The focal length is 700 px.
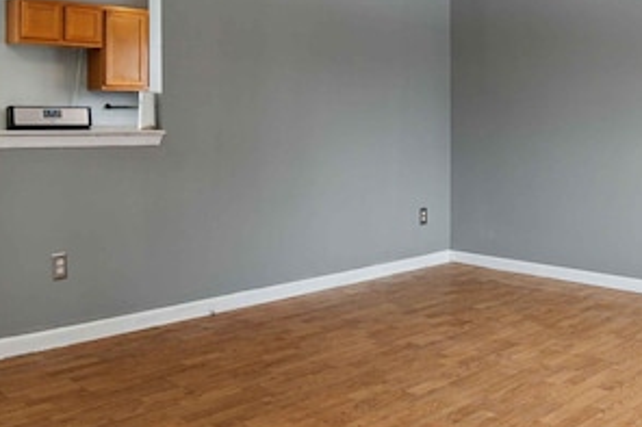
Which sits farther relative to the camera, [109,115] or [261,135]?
[109,115]

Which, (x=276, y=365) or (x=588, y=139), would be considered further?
(x=588, y=139)

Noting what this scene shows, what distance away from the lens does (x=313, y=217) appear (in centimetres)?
471

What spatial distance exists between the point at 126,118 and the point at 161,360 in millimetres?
4381

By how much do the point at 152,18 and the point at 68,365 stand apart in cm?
183

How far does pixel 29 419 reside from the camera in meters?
2.76

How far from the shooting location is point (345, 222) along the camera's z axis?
4.92 m

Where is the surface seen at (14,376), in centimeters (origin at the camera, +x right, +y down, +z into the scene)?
(-135, 70, 321)

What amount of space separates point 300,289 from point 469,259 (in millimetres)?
1594

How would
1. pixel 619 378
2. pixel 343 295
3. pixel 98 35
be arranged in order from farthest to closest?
pixel 98 35 > pixel 343 295 > pixel 619 378

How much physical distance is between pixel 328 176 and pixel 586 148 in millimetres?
1796

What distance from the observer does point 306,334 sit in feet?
12.5

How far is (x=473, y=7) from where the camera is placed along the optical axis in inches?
209

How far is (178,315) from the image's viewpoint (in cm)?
406

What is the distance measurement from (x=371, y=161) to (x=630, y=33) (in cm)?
194

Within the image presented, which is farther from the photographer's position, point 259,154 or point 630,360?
point 259,154

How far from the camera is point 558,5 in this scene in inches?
191

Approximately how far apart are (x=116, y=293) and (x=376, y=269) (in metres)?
2.00

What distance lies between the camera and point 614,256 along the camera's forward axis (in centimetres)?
479

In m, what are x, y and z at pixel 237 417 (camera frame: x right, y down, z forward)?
(-0.32, 0.76, 2.78)

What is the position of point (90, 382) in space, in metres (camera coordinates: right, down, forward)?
(-0.99, 0.71, 3.13)

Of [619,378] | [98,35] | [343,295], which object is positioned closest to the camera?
[619,378]

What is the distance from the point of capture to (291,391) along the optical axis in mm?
3040
